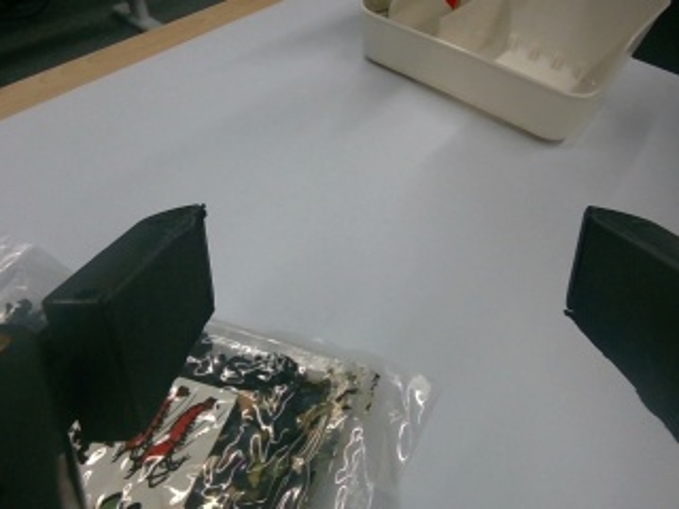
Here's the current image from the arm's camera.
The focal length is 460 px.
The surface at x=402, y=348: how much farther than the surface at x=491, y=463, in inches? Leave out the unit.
1.4
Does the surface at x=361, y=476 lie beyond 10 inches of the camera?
No
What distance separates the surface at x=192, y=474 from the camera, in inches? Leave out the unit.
7.5
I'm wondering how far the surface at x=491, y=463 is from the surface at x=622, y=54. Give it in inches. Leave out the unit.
12.7
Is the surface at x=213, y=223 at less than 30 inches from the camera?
Yes
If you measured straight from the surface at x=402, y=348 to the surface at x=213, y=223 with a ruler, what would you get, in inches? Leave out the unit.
5.8
